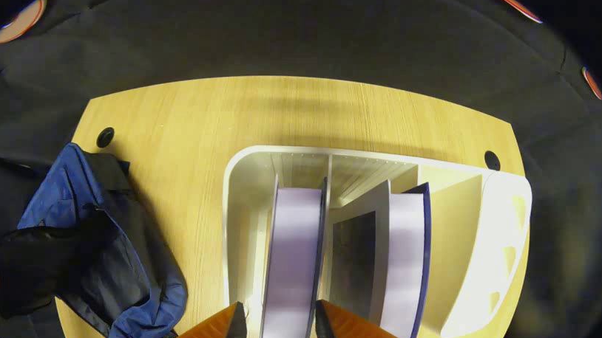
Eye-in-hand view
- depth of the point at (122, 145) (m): 0.400
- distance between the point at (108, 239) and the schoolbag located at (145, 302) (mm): 143
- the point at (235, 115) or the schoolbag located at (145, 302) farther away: point at (235, 115)
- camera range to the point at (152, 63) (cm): 35.5
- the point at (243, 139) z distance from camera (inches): 16.3
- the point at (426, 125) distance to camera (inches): 17.8
